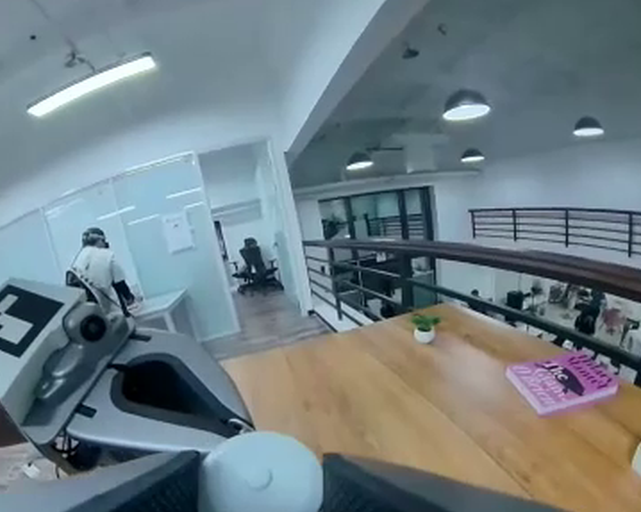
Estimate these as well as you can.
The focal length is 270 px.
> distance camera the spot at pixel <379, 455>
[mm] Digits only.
412
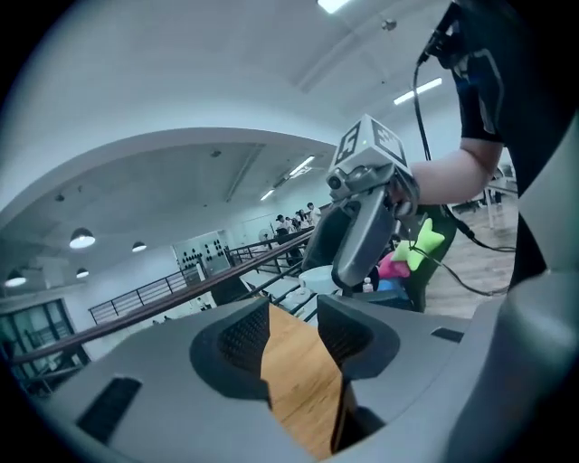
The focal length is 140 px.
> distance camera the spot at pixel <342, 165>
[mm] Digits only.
153
